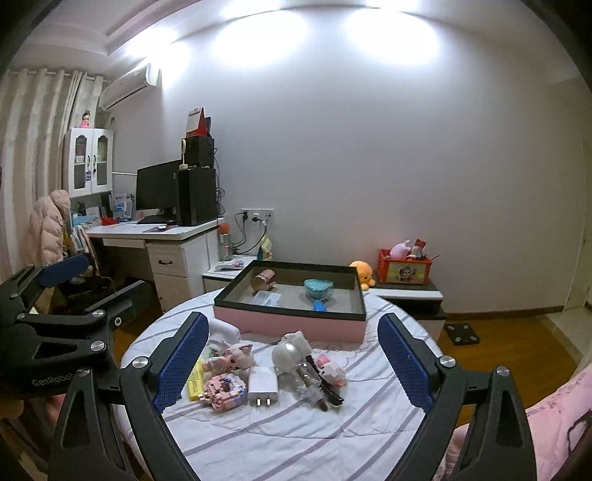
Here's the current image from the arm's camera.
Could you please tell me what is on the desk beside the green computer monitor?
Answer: The computer monitor is actually black, and there is a black speaker beside it on the desk.
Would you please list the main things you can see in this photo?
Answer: In view are a round table with a white cloth, a pink and black open box, several small items including plush toys and a white plug adapter, a desk with a monitor and speakers, a white wall cabinet, curtains, an air conditioner, a red box of toys on a low cabinet, and black gripper parts.
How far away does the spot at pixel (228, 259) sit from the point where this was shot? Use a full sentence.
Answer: Looking through the camera, the spot at pixel (228, 259) is about 1.57 m away.
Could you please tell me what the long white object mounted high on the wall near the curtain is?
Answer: It is a wall-mounted air conditioner.
